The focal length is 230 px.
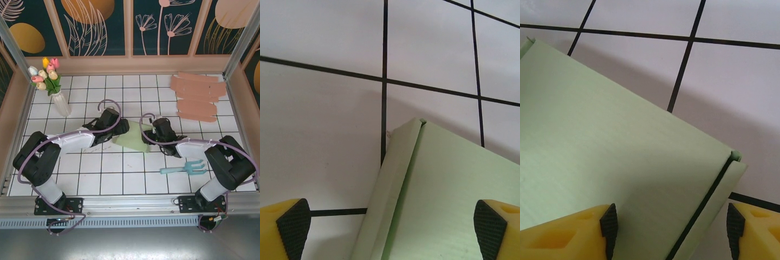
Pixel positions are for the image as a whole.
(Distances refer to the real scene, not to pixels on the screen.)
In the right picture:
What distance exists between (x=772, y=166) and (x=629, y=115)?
83 millimetres

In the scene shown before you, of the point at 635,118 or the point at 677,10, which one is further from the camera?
the point at 677,10

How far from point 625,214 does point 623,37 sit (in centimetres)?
14.0

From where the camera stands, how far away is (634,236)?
9.3cm

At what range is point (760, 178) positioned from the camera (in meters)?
0.120

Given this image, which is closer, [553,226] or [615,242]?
[553,226]

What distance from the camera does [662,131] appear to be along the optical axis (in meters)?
0.105

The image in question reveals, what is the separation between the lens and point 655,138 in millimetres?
104

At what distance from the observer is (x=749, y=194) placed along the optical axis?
0.391 ft

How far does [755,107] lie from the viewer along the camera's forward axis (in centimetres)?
13.3

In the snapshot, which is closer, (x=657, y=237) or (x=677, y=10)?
(x=657, y=237)

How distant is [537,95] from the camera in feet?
0.437

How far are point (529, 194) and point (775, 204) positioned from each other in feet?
0.414

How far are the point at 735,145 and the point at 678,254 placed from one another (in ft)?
0.231

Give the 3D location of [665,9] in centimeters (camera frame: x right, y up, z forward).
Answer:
(1.2, 9.6, 18.0)

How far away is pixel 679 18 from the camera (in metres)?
0.173

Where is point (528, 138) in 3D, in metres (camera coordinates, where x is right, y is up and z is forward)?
(-0.065, -0.005, 0.125)

